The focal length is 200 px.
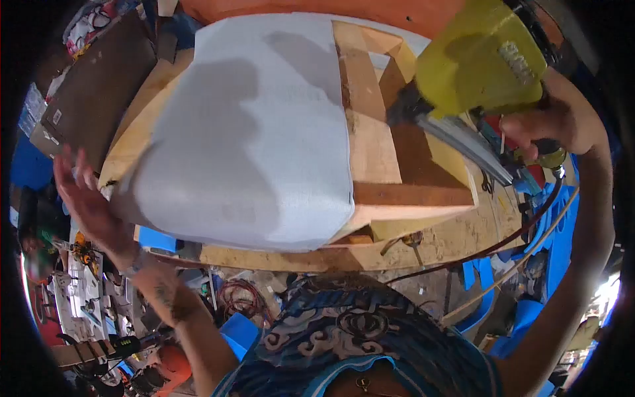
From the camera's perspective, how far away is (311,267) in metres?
0.546

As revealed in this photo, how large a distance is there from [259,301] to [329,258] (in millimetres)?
964

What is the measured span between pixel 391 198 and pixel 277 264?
44.5 centimetres

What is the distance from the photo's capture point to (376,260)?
1.849ft

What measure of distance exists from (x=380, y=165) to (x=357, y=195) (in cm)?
4.1

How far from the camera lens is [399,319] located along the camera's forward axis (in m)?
0.229

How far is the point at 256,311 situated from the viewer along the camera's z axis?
1.206 metres

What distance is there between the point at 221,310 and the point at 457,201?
5.070ft

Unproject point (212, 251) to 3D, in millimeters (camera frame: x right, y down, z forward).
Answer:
(-320, 162, 525)

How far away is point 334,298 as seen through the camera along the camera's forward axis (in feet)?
1.035

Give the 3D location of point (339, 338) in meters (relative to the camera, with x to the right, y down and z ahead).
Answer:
(0.022, 0.167, 0.198)

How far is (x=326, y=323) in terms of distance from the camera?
23.4 cm

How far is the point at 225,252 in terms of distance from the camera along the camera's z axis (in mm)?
530

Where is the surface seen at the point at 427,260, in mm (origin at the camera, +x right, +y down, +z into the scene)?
(350, 208, 582)

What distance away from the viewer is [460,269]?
4.530ft

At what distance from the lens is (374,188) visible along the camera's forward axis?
0.595ft

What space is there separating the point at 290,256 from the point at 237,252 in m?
0.155

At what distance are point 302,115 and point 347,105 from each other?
0.063m
